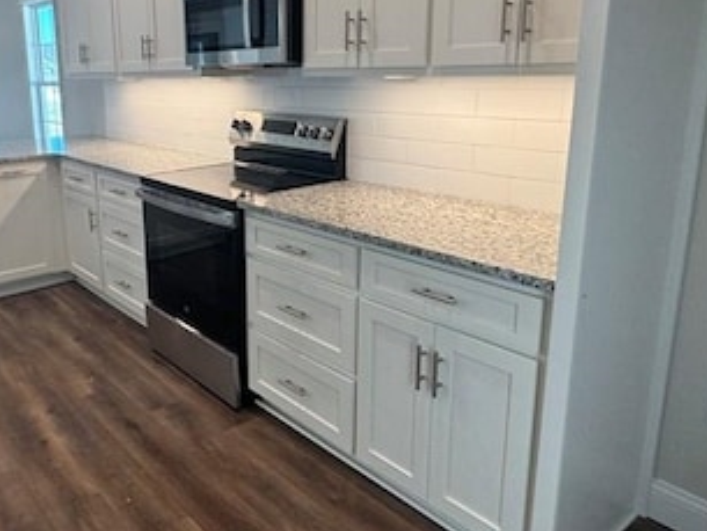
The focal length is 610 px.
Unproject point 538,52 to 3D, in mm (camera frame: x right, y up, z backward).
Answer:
(492, 599, -1746)

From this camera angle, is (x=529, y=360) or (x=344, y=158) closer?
(x=529, y=360)

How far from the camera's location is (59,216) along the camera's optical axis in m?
3.84

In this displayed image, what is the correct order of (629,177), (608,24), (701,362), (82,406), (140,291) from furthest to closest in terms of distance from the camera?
(140,291), (82,406), (701,362), (629,177), (608,24)

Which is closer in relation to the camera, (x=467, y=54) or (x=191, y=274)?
(x=467, y=54)

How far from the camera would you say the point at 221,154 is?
335 cm

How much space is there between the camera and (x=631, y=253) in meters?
1.78

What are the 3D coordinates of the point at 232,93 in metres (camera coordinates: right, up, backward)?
(-0.67, 0.94, -3.17)

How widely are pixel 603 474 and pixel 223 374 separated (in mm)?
1423

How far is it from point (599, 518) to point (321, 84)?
189 centimetres

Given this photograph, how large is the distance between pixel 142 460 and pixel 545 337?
5.01 ft

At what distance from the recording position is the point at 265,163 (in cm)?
293

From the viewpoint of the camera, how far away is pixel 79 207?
360 cm

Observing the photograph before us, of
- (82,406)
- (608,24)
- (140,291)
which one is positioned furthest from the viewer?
(140,291)

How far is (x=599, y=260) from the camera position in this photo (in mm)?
1614

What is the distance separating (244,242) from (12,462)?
1.22 m

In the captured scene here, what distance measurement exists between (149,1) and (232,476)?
2423 millimetres

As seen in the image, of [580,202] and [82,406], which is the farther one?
[82,406]

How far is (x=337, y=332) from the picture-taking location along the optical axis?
2162 millimetres

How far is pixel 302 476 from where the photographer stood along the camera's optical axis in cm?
229

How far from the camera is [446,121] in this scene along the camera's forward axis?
2.33m

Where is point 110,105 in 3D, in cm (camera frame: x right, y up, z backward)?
(-182, 119, -416)

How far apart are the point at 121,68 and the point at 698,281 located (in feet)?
9.80
